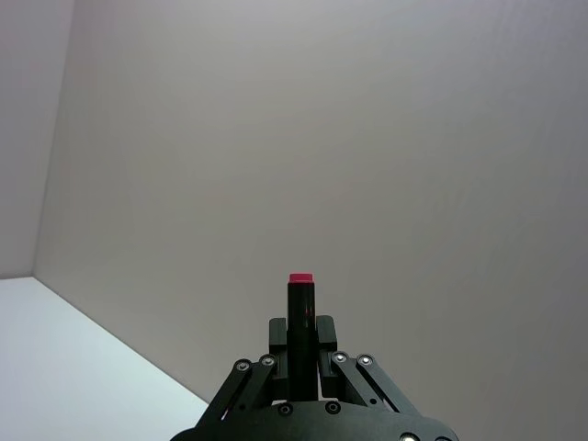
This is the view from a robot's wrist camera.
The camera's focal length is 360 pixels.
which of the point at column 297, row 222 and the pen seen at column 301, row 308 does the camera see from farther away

point at column 297, row 222

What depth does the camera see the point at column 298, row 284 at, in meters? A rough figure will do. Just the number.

0.16

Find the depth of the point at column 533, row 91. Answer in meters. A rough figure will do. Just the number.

0.32

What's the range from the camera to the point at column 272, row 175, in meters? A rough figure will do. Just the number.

0.46

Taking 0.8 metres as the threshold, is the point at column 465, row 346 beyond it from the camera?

Nope.

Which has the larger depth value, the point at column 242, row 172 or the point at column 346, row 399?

point at column 242, row 172

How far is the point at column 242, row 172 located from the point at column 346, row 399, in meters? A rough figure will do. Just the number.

0.39

